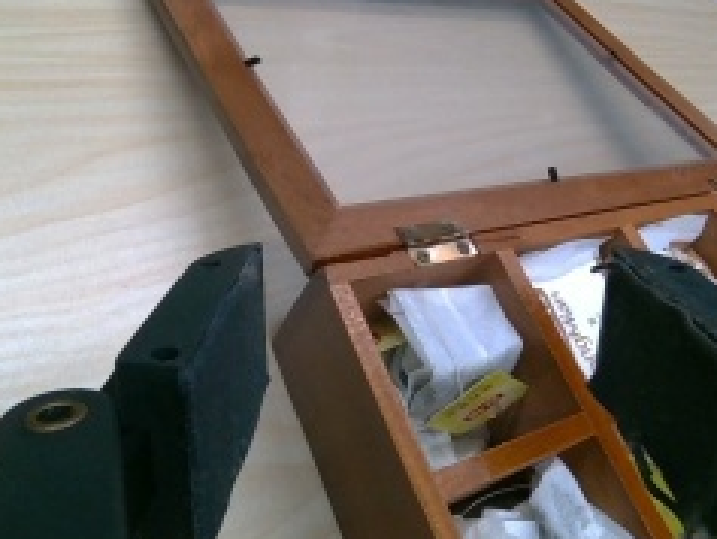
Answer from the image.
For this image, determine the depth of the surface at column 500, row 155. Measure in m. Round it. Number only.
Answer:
0.29
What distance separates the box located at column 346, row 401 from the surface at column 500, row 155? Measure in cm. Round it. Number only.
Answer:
15
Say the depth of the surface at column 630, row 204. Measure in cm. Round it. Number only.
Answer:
26
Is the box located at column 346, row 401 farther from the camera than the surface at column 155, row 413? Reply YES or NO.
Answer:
YES
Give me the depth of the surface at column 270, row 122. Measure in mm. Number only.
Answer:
222
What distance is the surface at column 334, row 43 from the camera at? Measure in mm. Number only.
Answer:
295
